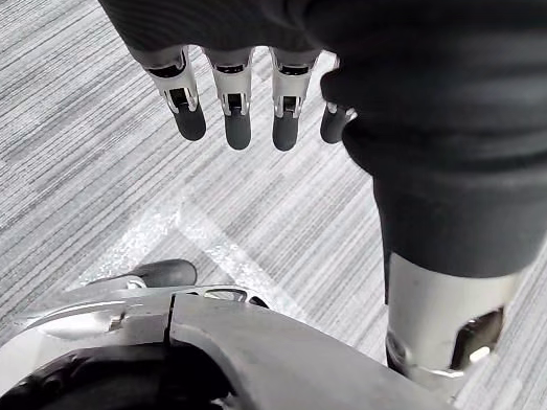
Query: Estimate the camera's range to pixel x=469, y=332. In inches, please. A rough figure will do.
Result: 3in
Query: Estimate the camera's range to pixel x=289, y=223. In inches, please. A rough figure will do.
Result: 24in
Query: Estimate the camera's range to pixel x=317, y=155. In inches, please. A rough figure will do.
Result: 25in
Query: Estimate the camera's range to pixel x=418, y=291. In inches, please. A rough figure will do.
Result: 3in
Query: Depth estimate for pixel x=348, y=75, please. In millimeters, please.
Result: 62mm
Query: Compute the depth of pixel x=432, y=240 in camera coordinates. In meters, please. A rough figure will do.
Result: 0.06m
